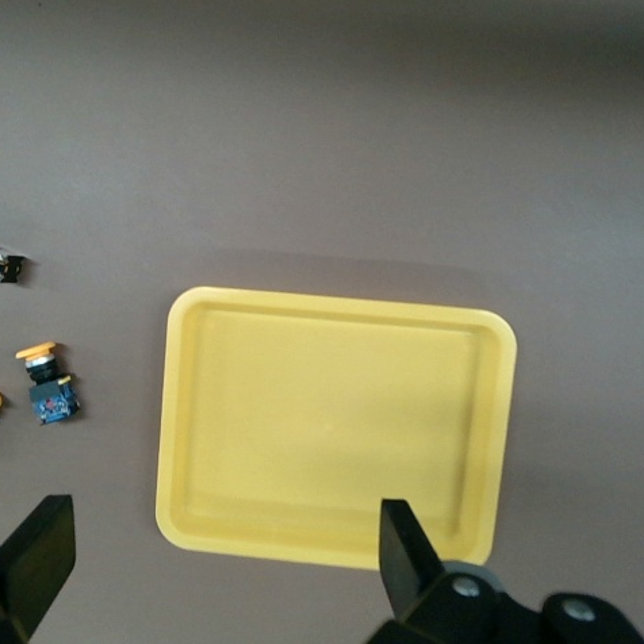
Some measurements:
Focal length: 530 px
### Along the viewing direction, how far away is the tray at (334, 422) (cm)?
Approximately 53.3 cm.

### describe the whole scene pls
The camera looks down at a plain grey surface with an empty yellow tray that has rounded corners. To its left is a small part with an orange top, a black middle and a blue base, and bits of other small items are cut off at the left edge. Two black gripper fingers poke in from the bottom, one of them overlapping the tray's lower edge.

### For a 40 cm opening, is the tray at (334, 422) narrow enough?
Yes.

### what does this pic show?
A yellow rectangular tray on a plain grey surface, with a few small parts off to the left and black gripper fingers at the bottom edge.

